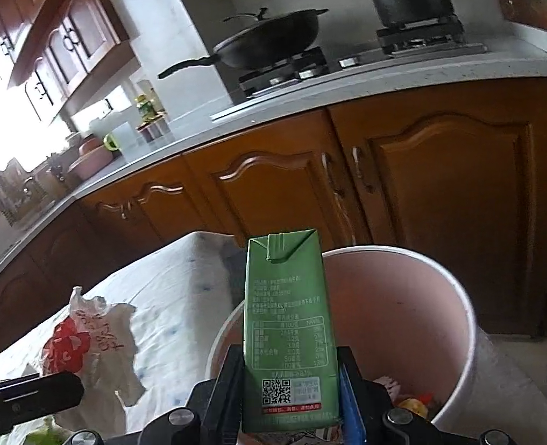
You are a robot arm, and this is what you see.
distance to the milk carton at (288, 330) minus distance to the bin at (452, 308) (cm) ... -10.4
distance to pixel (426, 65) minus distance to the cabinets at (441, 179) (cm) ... -11.3
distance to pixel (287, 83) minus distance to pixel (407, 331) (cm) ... 53.5
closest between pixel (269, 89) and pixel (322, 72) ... pixel (322, 72)
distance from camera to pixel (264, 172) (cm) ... 79.3
